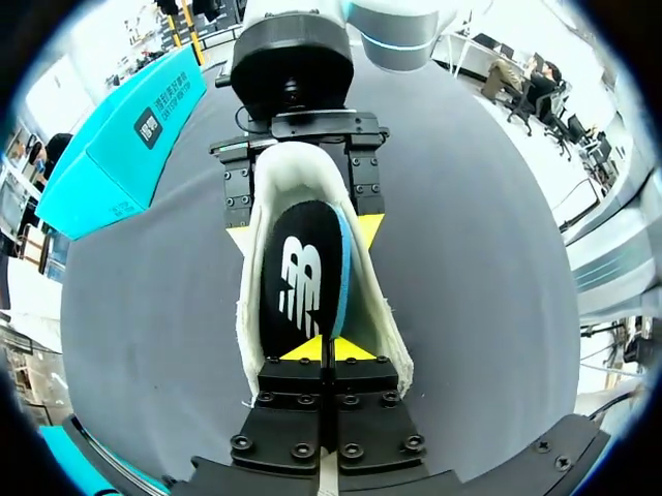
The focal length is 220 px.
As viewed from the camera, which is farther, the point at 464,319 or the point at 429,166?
the point at 429,166

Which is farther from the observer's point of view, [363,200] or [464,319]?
[464,319]

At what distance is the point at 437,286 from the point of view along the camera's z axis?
19.2 centimetres

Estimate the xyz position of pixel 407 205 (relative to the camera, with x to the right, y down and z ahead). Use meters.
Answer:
(0.085, -0.053, 0.224)

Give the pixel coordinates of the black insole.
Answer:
[301, 284]

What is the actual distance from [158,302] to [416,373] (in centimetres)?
27.2

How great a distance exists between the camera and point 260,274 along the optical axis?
0.117 meters

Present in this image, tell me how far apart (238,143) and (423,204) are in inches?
7.69

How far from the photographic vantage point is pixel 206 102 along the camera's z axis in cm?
31.7

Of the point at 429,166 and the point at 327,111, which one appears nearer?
the point at 327,111

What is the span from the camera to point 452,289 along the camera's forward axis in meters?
0.191

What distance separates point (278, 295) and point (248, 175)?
0.091m

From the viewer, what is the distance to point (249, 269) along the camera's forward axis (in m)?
0.114

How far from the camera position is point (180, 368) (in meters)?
0.161

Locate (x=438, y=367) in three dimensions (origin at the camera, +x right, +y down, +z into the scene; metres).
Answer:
(0.101, 0.106, 0.165)

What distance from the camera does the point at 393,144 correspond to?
258mm

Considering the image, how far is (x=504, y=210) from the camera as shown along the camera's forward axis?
0.226 meters

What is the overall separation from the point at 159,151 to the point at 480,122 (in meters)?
0.580
